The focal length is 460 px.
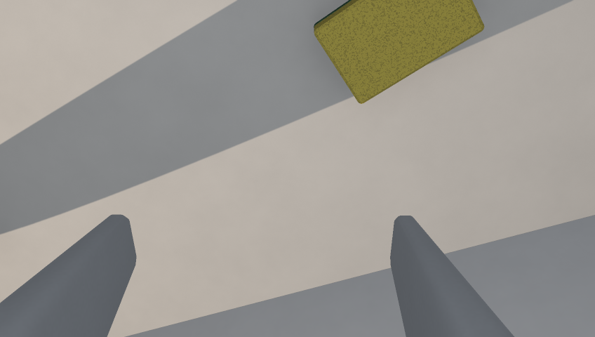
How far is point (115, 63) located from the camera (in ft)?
1.159

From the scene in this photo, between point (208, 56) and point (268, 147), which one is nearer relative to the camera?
point (208, 56)

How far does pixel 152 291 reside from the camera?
1.519 feet

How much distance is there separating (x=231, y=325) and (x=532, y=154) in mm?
671

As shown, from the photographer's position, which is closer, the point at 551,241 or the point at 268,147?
the point at 268,147

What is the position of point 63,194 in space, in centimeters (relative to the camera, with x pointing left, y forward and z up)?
(20.9, 41.0, -2.3)

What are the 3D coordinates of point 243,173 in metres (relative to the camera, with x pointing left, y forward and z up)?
(0.046, 0.397, -0.005)

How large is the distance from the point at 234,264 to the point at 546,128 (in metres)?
0.300

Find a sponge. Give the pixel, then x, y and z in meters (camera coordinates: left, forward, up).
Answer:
[392,38], at (-0.065, 0.316, 0.089)

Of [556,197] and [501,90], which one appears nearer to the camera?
[501,90]

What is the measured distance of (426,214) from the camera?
0.413m

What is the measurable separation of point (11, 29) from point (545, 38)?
15.58 inches

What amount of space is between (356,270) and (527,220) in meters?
0.163

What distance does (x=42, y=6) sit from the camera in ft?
1.097

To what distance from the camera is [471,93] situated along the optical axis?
359mm

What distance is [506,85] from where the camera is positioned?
355 millimetres

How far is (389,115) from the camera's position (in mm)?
369

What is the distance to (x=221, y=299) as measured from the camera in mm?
466
